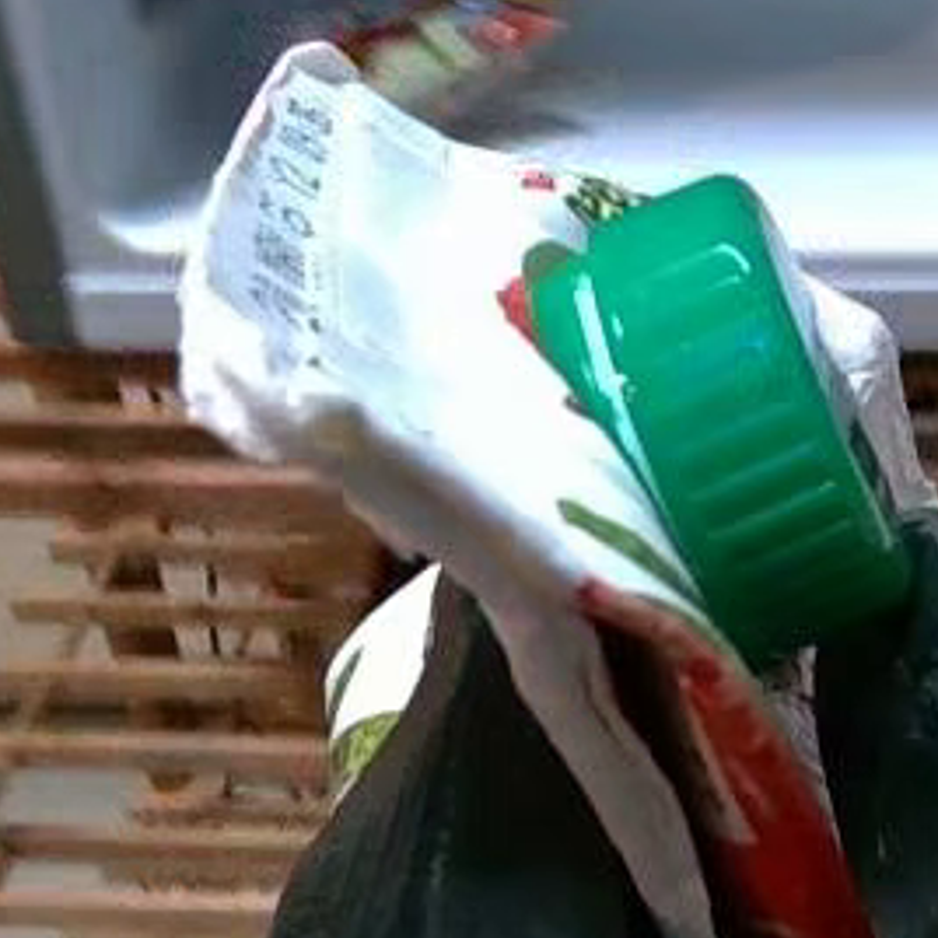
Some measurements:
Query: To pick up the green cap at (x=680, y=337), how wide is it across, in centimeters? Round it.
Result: 1cm
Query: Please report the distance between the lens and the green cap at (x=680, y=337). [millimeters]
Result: 74mm
